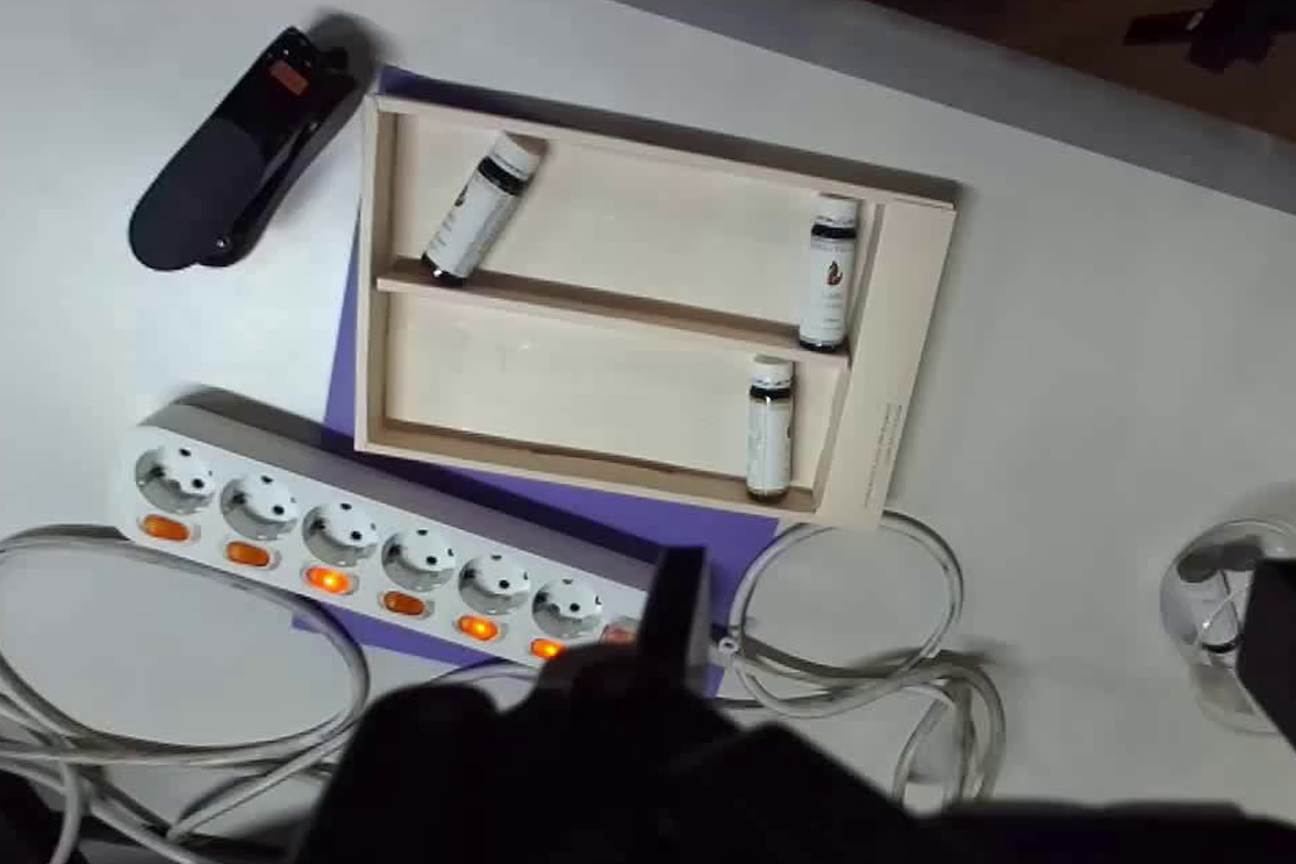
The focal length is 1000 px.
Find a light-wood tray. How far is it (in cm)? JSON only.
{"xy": [555, 373], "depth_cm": 54.9}
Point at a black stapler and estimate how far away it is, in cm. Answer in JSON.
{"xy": [211, 200], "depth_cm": 44.3}
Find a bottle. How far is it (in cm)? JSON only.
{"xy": [501, 176], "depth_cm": 48.4}
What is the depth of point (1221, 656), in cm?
61.4
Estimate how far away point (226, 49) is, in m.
0.473
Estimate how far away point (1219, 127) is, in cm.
55.0
